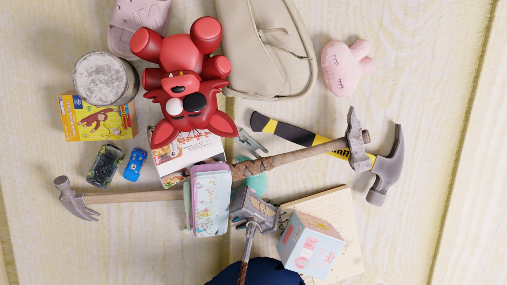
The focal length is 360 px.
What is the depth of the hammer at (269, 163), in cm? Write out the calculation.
Edges: (232, 181), (359, 120)
Physical span parallel to the image plane ~ 26.9 cm
Apparent span = sqrt((359 - 232)**2 + (181 - 120)**2) = 141 px
Distance from the camera = focal length * physical span / apparent span = 360 * 26.9 / 141 = 68.7 cm
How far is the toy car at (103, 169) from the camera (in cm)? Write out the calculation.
Edges: (115, 146), (95, 186)
Physical span parallel to the image plane ~ 9.0 cm
Apparent span = sqrt((115 - 95)**2 + (186 - 146)**2) = 45 px
Distance from the camera = focal length * physical span / apparent span = 360 * 9.0 / 45 = 72.0 cm
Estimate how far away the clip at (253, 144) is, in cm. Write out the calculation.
Edges: (238, 128), (268, 153)
Physical span parallel to the image plane ~ 7.7 cm
Apparent span = sqrt((268 - 238)**2 + (153 - 128)**2) = 39 px
Distance from the camera = focal length * physical span / apparent span = 360 * 7.7 / 39 = 71.1 cm
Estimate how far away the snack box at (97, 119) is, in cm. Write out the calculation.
Edges: (60, 116), (136, 114)
Physical span parallel to the image plane ~ 14.4 cm
Apparent span = sqrt((136 - 60)**2 + (116 - 114)**2) = 76 px
Distance from the camera = focal length * physical span / apparent span = 360 * 14.4 / 76 = 68.2 cm
